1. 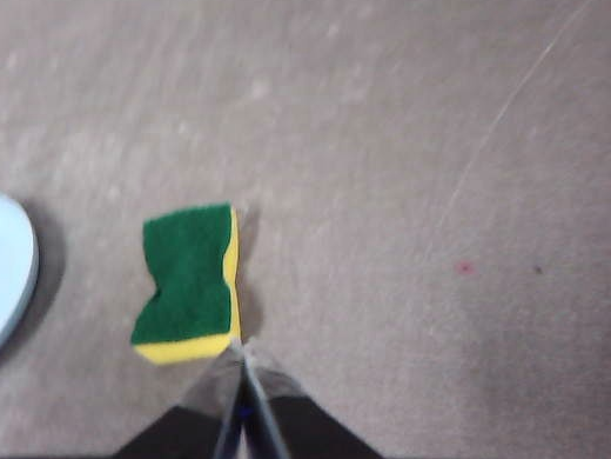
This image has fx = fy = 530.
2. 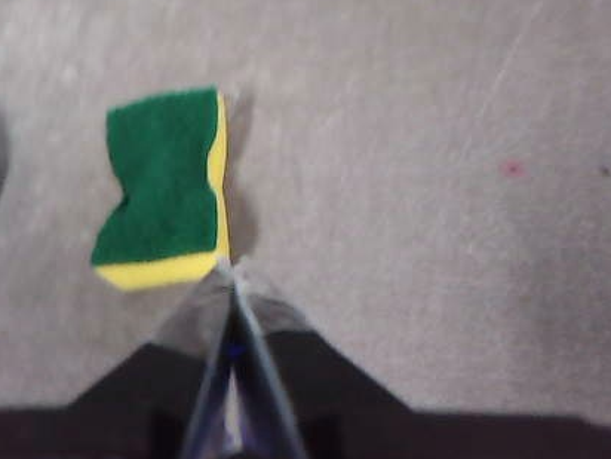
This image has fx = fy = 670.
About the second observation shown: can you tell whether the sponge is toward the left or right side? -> left
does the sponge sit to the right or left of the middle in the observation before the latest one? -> left
